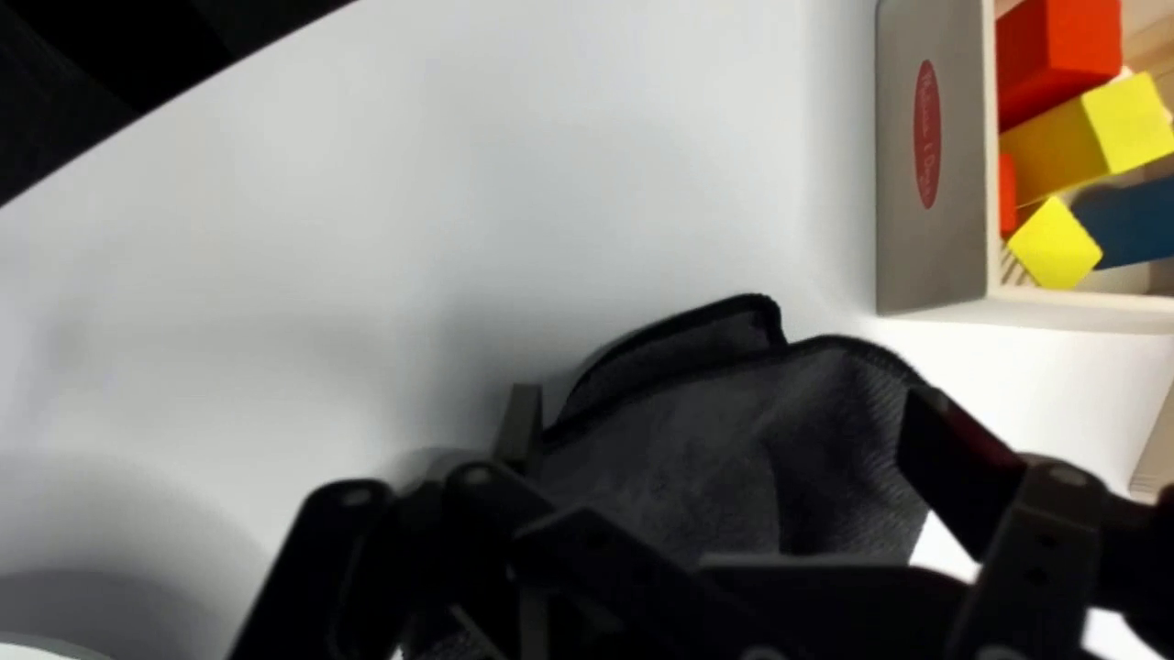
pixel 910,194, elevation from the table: 2 cm
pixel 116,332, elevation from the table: 0 cm
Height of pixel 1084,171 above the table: 5 cm
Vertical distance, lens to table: 25 cm
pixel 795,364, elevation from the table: 3 cm
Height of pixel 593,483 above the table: 2 cm
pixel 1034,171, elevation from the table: 4 cm
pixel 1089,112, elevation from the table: 6 cm
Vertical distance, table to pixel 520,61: 0 cm
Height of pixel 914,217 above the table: 3 cm
